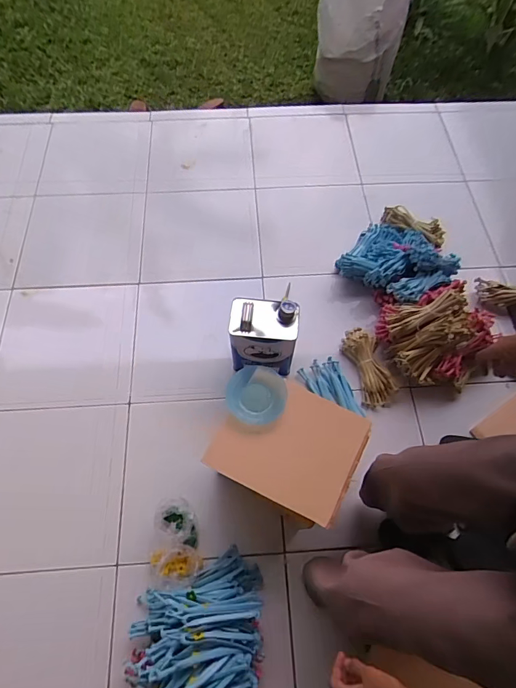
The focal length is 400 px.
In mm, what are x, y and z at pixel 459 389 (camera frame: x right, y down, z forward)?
(531, 121, 1065)

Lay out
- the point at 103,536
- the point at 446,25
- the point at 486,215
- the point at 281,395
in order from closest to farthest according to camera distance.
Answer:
the point at 281,395, the point at 103,536, the point at 486,215, the point at 446,25

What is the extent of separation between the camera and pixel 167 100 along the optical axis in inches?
75.65

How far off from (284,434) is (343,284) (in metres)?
0.548

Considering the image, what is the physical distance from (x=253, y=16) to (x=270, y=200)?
140.4 cm

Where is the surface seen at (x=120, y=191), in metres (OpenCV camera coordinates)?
(-0.474, -0.527, 1.390)

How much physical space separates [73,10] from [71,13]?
25 millimetres

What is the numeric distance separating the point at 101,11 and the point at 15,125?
1.147 m

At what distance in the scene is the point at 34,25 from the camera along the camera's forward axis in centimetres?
209.8

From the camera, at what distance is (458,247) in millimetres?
1540

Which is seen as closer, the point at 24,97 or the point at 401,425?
the point at 401,425

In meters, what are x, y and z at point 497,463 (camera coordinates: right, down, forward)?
(0.329, 0.163, 0.553)

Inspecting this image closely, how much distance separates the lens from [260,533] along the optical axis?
37.94 inches

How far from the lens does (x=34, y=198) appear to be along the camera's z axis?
4.535ft

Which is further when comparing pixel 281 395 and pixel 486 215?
pixel 486 215

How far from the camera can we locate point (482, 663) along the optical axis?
0.457 meters

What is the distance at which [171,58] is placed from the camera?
200.6 centimetres

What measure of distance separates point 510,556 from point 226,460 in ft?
2.168

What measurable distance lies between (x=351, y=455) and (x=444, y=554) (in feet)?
1.298

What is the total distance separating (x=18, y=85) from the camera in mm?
1898

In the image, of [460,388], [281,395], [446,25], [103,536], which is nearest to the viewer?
[281,395]

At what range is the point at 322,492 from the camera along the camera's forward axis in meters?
0.777
